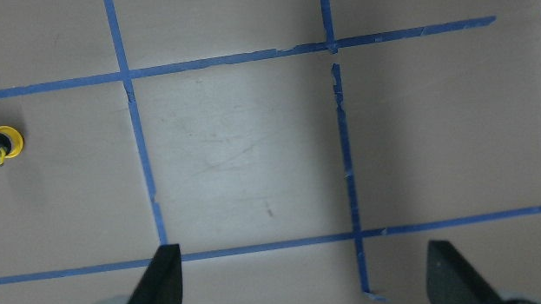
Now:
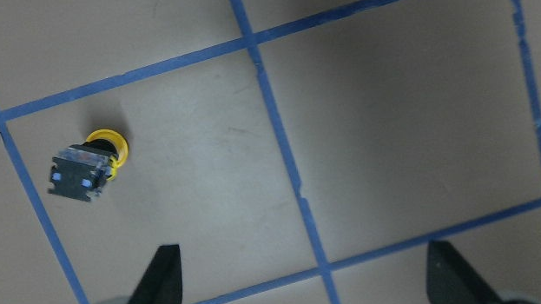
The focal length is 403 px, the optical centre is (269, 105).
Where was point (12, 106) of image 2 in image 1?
out of view
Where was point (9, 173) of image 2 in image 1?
out of view
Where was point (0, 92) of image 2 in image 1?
out of view
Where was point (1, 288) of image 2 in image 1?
out of view
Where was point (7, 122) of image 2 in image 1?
out of view
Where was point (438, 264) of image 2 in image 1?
on the gripper
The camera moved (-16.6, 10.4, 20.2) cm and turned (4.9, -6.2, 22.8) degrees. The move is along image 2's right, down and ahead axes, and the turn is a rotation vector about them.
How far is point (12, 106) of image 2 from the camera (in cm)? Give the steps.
Same point in image 1: out of view, so can't triangulate
Depth by eye ~ 33.3 cm
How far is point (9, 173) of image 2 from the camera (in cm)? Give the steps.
Same point in image 1: out of view, so can't triangulate
Depth by eye ~ 34.5 cm
